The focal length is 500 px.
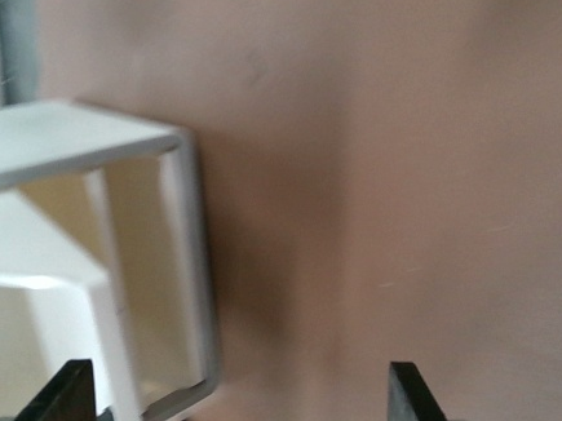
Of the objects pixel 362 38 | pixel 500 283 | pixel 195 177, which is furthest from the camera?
pixel 195 177

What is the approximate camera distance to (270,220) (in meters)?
0.383

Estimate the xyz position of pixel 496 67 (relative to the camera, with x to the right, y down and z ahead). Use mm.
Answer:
(95, -63, 219)

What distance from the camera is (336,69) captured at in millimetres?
292

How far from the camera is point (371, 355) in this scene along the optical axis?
0.331 m

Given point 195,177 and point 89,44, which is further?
point 89,44

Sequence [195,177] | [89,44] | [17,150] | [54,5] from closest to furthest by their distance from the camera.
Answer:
[17,150]
[195,177]
[89,44]
[54,5]

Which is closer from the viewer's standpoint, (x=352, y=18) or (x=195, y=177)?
(x=352, y=18)

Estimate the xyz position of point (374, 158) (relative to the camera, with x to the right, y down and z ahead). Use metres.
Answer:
(0.053, -0.030, 0.286)

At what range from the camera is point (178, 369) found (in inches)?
20.68

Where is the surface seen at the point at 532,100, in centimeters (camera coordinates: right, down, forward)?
(10.6, -4.6, 21.0)

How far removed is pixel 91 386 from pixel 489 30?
20.9 cm

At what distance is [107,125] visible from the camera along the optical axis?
470 millimetres

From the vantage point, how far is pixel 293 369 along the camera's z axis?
0.408 metres

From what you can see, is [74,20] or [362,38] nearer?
[362,38]

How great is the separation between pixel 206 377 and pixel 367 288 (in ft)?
0.879

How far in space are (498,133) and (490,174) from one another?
0.065 feet

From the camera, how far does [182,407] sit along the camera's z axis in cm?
50.6

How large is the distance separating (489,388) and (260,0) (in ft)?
0.890

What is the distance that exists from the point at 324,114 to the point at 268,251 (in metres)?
0.132

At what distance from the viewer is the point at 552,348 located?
0.231 metres

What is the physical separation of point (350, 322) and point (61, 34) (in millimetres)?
558

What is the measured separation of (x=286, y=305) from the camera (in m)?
0.395
